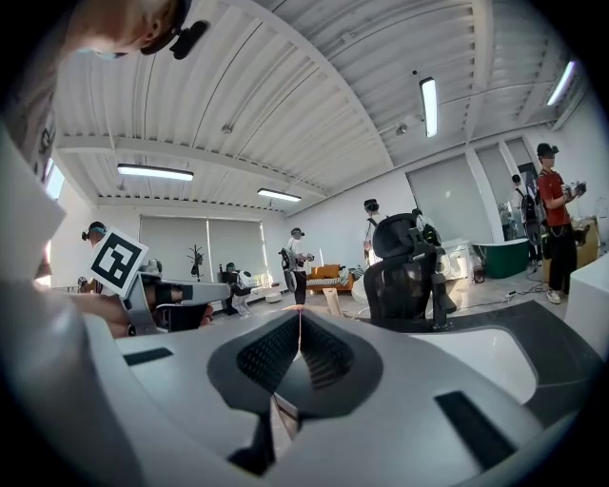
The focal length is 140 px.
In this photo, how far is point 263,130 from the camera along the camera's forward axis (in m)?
1.68

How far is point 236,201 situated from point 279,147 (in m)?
2.15

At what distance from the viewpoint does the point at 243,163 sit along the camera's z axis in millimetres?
2185

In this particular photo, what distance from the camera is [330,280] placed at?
3.65 m

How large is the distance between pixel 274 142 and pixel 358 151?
158.9cm

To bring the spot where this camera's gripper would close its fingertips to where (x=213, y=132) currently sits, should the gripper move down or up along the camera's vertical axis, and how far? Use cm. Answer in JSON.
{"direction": "up", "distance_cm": 152.0}

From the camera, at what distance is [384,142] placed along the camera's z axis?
217.1 centimetres

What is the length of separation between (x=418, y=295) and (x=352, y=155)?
9.165ft

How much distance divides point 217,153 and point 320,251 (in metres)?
3.62

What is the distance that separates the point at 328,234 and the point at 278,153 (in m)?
2.67

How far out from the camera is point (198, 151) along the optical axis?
1644 mm

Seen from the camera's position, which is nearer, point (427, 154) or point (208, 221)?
point (427, 154)

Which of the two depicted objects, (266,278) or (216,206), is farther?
(266,278)

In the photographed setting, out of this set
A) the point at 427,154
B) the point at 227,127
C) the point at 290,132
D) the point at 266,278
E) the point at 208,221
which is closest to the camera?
the point at 227,127

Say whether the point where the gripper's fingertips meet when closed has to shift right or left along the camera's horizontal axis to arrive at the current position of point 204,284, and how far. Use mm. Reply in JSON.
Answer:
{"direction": "left", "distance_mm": 131}

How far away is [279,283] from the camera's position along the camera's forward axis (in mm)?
3853

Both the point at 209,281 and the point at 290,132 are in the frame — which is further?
the point at 209,281

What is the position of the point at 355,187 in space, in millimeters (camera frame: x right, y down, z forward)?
(1374, -1437, 3600)

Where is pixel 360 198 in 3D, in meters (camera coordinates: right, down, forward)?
(1.467, -1.129, 3.539)

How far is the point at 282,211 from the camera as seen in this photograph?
513.7 centimetres

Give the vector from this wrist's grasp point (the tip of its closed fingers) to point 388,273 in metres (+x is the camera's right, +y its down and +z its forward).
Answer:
(0.364, 0.083, 0.442)

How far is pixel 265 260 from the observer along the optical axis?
14.952ft

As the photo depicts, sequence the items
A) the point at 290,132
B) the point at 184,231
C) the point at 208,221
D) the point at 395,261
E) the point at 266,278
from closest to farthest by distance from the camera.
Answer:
the point at 395,261, the point at 290,132, the point at 184,231, the point at 208,221, the point at 266,278

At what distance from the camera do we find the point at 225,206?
3.71 meters

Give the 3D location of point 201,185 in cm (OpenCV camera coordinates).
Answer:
(-216.2, -118.7, 253.1)

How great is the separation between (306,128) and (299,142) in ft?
0.93

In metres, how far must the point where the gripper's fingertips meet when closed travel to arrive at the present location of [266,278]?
4.67
